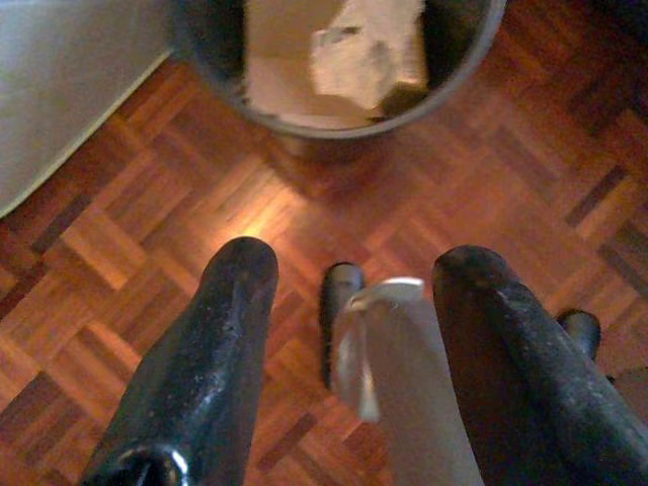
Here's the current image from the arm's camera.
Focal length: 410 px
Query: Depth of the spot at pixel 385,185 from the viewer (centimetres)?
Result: Roughly 64.4 centimetres
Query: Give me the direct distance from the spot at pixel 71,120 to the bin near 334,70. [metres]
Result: Roughly 0.396 metres
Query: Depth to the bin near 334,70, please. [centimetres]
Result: Roughly 47.7 centimetres
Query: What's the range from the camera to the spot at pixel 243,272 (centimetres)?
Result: Roughly 8.1 centimetres
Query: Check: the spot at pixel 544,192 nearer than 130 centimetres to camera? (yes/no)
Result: Yes
